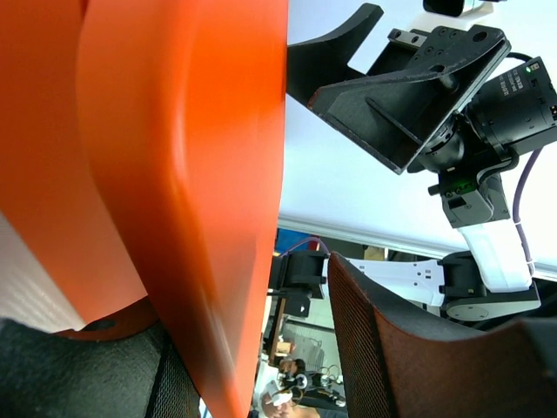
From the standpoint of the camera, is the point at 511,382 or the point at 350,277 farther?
the point at 350,277

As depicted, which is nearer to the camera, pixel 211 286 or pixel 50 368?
pixel 50 368

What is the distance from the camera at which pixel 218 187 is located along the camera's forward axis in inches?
2.69

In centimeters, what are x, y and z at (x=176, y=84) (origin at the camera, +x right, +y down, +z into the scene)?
(-1.4, -1.7, 4.6)

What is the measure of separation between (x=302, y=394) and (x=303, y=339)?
1.497 meters

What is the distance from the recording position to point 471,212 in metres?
0.348

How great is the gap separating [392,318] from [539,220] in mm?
887

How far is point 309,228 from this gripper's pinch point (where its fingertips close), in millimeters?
783

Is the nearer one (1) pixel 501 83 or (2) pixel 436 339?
(2) pixel 436 339

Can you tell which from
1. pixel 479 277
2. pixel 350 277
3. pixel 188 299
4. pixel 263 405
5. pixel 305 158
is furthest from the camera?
pixel 263 405

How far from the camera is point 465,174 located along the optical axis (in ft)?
1.090

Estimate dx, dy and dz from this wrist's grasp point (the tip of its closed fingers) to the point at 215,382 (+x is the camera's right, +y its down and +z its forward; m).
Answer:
(-0.014, 0.029, -0.056)

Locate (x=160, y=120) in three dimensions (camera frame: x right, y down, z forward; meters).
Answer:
(-0.016, -0.012, 0.045)

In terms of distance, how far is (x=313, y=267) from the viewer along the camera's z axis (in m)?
0.601

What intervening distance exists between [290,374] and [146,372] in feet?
3.211

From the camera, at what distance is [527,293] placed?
46.5cm

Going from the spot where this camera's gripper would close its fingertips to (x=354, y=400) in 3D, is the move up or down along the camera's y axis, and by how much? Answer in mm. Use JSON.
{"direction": "down", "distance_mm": 35}

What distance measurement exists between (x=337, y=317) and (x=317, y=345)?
239.3 centimetres

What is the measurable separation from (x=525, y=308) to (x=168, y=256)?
0.567 meters

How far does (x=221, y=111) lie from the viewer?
0.066 metres

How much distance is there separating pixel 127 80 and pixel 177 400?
2.97 inches

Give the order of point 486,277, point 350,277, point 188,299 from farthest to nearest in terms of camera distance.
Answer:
point 486,277 > point 350,277 > point 188,299

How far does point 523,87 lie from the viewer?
0.268 meters

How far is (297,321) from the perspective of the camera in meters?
2.367

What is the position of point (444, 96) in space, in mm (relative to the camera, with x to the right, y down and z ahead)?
(108, -75, 223)

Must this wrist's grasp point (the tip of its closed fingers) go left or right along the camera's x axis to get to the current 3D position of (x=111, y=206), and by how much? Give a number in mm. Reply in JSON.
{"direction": "left", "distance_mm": 21}

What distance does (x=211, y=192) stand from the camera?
6.3 centimetres
